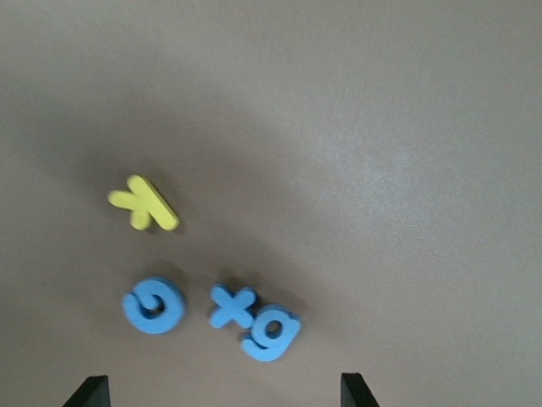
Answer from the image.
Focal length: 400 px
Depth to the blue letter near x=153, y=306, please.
22.1 cm
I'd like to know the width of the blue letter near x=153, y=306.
3.2 cm
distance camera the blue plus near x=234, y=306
21.9 cm
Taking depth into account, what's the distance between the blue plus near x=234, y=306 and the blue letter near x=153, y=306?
4.6 cm
